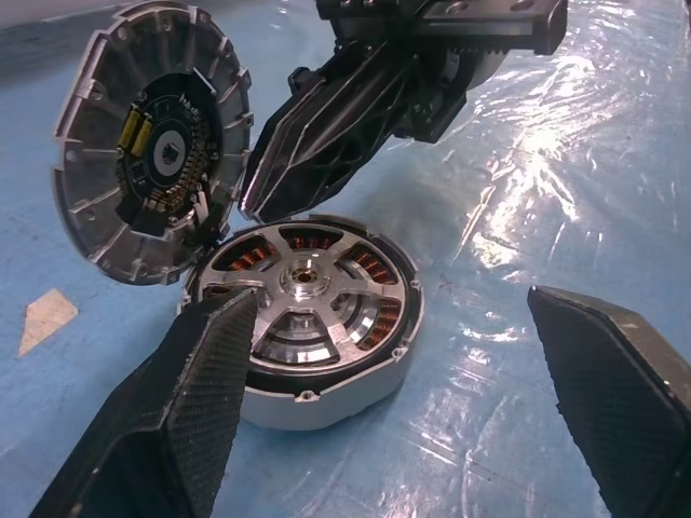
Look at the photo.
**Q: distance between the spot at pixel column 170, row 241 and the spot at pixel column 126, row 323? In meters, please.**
Around 0.07 meters.

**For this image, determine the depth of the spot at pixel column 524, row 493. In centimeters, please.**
The camera is 14 centimeters from the spot at pixel column 524, row 493.

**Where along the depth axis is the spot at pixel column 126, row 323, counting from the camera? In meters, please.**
That's 0.19 meters.

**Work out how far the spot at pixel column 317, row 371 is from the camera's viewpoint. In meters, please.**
Its depth is about 0.13 meters.

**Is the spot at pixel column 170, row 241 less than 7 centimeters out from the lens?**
No

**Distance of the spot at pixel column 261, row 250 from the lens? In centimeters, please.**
Roughly 17 centimeters from the viewpoint.

